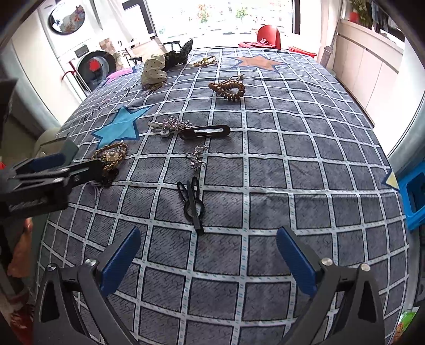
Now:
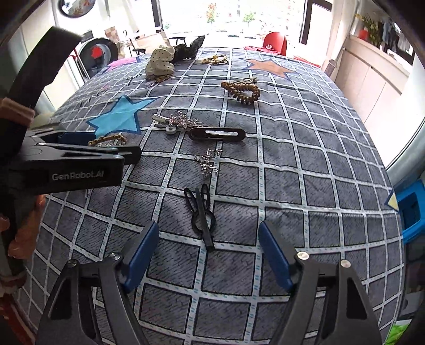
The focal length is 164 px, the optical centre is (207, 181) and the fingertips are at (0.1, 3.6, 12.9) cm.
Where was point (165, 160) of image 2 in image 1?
[161, 160]
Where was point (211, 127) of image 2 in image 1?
[200, 126]
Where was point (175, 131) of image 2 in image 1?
[168, 134]
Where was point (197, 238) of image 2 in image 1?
[188, 224]
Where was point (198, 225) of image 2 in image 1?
[189, 213]
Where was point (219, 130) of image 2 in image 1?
[207, 128]
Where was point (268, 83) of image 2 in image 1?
[256, 78]
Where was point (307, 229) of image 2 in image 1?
[293, 211]
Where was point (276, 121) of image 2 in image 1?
[261, 114]
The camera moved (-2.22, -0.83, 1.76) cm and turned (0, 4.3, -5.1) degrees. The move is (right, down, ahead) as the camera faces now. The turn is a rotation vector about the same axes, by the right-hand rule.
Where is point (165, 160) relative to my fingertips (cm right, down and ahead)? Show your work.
Match in image 1: (161, 160)
Lens distortion: too large to triangulate
Depth by eye ≈ 16.0 cm
Right of the camera = (x - centre x) · depth / focal length = (165 - 207) · 16.0 / 164 = -4.1 cm
Down from the camera = (y - centre y) · depth / focal length = (160 - 181) · 16.0 / 164 = -2.0 cm
Offset = (right, down, depth) - fingertips = (-4.1, -2.0, 16.0) - (0.1, 3.6, 12.9) = (-4.2, -5.6, 3.1) cm
Is that point where the fingertips would close? no
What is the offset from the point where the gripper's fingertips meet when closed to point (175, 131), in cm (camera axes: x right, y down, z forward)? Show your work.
Match in image 1: (168, 134)
Lens distortion: small
With the camera's turn undone = (168, 134) rotated by (0, -4.3, 5.1) degrees = (159, 129)
Disparity in x = 159 - 175 = -16 px
Pixels from centre = 159 - 207 = -48 px
Depth = (focal length · move right - pixels from centre · move ahead) / disparity = (164 · (-2.22) - (-48) · 1.76) / (-16) = (-364.08 - (-84.48)) / (-16) = -279.6 / (-16) = 17.5 cm
Right of the camera ≈ -3.7 cm
Down from the camera ≈ -5.6 cm
Offset = (right, down, depth) - fingertips = (-3.7, -5.6, 17.5) - (0.1, 3.6, 12.9) = (-3.8, -9.2, 4.6) cm
Is that point where the fingertips would close? no
